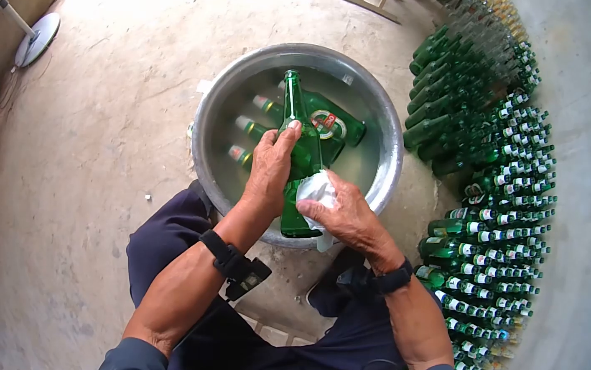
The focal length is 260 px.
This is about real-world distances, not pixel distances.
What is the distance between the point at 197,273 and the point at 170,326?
0.260ft

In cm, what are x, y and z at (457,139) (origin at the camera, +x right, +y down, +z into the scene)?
(54.0, -13.7, 71.6)

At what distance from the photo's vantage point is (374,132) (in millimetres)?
616

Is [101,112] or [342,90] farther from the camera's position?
[101,112]

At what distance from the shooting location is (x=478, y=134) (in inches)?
28.48

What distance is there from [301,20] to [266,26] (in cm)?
15.4

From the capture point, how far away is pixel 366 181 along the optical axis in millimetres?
627

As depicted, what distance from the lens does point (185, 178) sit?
78.0 centimetres

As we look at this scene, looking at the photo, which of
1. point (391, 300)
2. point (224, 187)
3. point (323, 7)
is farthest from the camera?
point (323, 7)

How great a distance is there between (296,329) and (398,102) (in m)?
0.918

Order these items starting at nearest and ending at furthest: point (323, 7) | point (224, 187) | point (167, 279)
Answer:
point (167, 279)
point (224, 187)
point (323, 7)

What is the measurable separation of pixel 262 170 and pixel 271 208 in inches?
2.03

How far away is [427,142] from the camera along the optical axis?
84.3cm

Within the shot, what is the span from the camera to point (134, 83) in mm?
784

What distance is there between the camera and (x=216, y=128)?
54.3 cm

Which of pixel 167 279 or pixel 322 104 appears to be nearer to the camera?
pixel 167 279

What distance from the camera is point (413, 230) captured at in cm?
89.5

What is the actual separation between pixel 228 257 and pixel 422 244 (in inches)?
31.28

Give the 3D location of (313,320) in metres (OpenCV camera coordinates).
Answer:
(0.075, 0.465, 0.798)

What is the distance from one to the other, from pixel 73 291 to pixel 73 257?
0.474 feet

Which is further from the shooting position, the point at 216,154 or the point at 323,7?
the point at 323,7

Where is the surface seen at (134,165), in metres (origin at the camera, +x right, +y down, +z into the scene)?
(-0.548, -0.062, 0.756)

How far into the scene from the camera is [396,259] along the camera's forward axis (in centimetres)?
30.7
